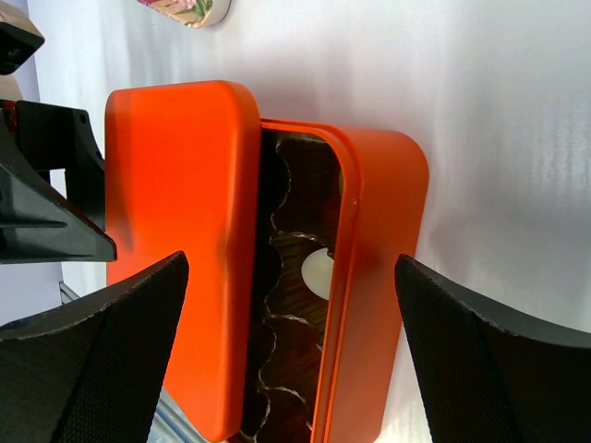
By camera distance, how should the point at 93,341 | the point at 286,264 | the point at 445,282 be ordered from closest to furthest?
the point at 93,341 → the point at 445,282 → the point at 286,264

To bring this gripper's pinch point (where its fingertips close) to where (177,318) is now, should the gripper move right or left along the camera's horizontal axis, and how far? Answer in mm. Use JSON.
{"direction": "left", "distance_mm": 43}

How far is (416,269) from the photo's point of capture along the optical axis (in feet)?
0.417

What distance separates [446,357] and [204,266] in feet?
0.365

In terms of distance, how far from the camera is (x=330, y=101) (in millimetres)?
194

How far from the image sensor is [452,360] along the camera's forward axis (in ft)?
0.314

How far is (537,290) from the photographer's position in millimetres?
135

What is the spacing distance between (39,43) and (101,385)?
272mm

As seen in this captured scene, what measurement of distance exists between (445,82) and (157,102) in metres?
0.140

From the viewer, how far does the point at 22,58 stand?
25.5 cm

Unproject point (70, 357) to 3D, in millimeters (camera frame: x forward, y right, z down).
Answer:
(73, -46, 28)

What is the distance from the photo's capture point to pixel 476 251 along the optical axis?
0.149 m

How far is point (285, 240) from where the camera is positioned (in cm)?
17.1

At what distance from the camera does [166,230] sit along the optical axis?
19.3cm

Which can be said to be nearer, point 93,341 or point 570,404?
point 570,404

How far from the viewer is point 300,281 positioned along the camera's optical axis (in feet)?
0.584

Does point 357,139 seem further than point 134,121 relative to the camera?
No

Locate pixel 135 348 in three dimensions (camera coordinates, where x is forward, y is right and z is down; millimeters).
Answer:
(102, -46, 36)

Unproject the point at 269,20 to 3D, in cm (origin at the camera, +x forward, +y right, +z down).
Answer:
(21.9, -1.7, -12.2)

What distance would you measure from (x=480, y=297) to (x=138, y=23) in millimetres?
382

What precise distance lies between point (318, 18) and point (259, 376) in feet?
0.630

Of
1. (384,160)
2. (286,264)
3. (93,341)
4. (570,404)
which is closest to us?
(570,404)

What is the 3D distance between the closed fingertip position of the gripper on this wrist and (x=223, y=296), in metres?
0.036

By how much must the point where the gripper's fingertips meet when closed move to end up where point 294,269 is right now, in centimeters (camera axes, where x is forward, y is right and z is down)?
(2.7, 0.1, 0.5)

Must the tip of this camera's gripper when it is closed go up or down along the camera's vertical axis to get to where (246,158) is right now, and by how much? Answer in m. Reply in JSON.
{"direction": "up", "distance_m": 0.043}

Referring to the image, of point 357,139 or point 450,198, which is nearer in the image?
point 357,139

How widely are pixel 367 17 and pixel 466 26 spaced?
0.050 metres
